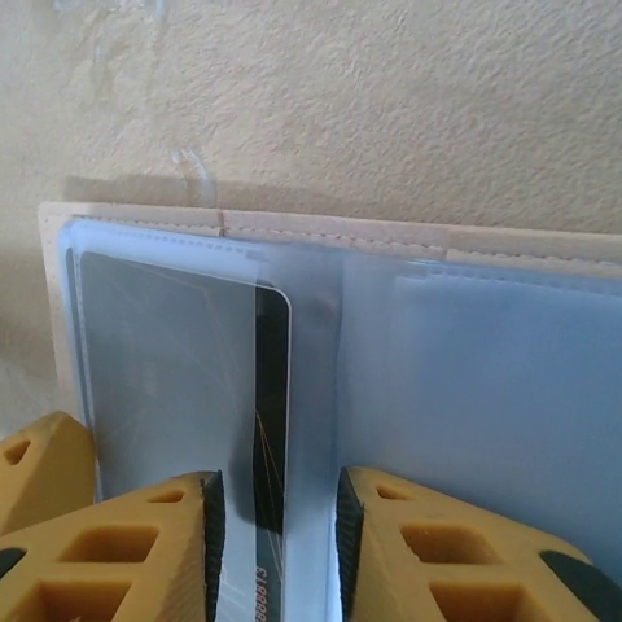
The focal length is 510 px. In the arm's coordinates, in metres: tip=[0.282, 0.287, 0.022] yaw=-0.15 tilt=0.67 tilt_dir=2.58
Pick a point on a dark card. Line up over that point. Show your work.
Dark card: at (272, 389)
Spot straight below the gripper: (281, 491)
Gap right in the picture ≈ 0.000 m
Gap up in the picture ≈ 0.021 m
Picture right, in the arm's axes = (cos(yaw), sin(yaw)) = (cos(-0.15), sin(-0.15)) = (0.989, -0.149)
Picture up, in the arm's axes = (-sin(yaw), cos(yaw)) = (0.149, 0.989)
Move = gap right * picture right + gap up * picture up = 0.000 * (0.989, -0.149) + 0.021 * (0.149, 0.989) = (0.003, 0.021) m
Goal = tip + move = (0.282, 0.287) + (0.003, 0.021) = (0.285, 0.308) m
Distance to move = sqrt(0.003^2 + 0.021^2) = 0.021 m
Lined up before moving (within 0.02 m)? 0.021 >= 0.02, so no
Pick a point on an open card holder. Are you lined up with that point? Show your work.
Open card holder: at (515, 389)
Spot straight below the gripper: (281, 491)
Gap right in the picture ≈ 0.037 m
Gap up in the picture ≈ 0.028 m
Picture right, in the arm's axes = (cos(yaw), sin(yaw)) = (cos(-0.15), sin(-0.15)) = (0.989, -0.149)
Picture up, in the arm's axes = (-sin(yaw), cos(yaw)) = (0.149, 0.989)
Move = gap right * picture right + gap up * picture up = 0.037 * (0.989, -0.149) + 0.028 * (0.149, 0.989) = (0.041, 0.022) m
Goal = tip + move = (0.282, 0.287) + (0.041, 0.022) = (0.323, 0.309) m
Distance to move = sqrt(0.041^2 + 0.022^2) = 0.047 m
Lined up (within 0.02 m)? 0.047 >= 0.02, so no
